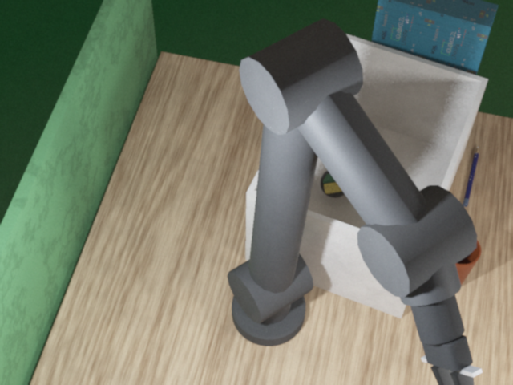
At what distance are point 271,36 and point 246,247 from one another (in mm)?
1657

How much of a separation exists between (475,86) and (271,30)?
5.297 feet

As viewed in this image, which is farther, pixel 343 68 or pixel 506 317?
pixel 506 317

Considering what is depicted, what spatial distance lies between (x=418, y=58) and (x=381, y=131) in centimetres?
22.1

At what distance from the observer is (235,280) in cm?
155.3

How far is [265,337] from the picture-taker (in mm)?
1614

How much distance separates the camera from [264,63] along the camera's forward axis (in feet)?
3.446

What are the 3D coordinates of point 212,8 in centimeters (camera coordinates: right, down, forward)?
(-15.5, -64.2, 330.0)

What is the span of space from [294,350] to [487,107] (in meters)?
1.680

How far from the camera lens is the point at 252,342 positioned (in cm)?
163.8

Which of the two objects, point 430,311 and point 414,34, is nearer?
point 430,311

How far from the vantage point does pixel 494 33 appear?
3255 millimetres

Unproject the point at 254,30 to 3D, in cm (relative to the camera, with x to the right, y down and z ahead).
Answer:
(-0.7, -55.7, 324.5)

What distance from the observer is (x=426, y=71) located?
1734mm

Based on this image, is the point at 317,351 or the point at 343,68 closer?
the point at 343,68

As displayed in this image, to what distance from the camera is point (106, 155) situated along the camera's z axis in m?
1.820

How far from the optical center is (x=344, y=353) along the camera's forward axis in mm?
1636

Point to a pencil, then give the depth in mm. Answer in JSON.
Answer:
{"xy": [470, 178], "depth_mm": 1835}
